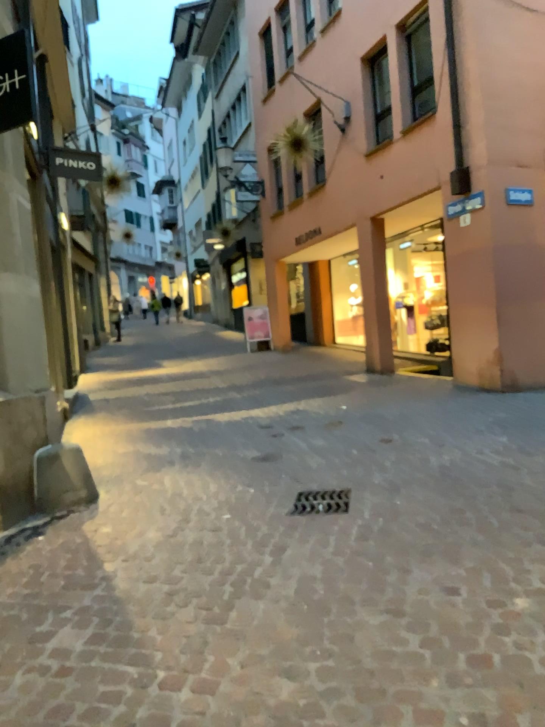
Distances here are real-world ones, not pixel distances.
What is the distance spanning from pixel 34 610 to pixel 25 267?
249 centimetres

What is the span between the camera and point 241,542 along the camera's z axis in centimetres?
331

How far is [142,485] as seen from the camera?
4.44 meters

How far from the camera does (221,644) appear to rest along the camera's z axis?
2342mm

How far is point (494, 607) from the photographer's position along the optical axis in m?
2.41

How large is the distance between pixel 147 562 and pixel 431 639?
59.6 inches

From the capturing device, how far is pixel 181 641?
93.7 inches

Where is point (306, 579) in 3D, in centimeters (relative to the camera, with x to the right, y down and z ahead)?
(16, 103, 282)

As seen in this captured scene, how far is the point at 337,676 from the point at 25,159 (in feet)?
12.8

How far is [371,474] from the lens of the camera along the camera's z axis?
4.43 m

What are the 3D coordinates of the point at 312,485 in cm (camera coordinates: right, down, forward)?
(29, 91, 427)

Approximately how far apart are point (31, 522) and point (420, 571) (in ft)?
7.78

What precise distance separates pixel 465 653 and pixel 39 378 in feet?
11.0

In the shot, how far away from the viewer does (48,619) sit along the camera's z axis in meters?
2.63

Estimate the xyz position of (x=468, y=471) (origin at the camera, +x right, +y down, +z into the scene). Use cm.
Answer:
(137, 80, 423)

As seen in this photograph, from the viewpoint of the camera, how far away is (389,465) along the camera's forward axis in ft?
15.1

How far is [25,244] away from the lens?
4.36 meters
